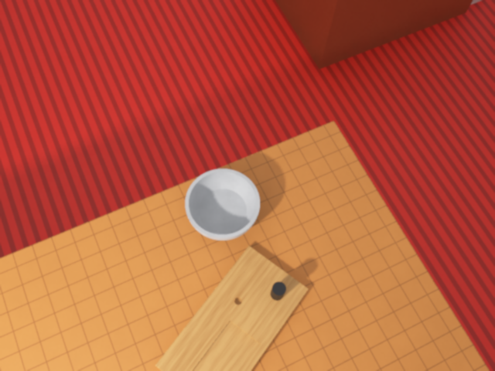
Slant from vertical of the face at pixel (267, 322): 90°
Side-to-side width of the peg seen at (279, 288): 18 mm
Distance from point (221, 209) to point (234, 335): 177 mm
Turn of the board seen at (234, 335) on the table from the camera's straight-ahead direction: 32°
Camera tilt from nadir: 24°
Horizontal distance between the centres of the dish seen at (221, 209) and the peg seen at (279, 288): 142 mm
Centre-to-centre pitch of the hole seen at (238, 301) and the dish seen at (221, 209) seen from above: 133 mm
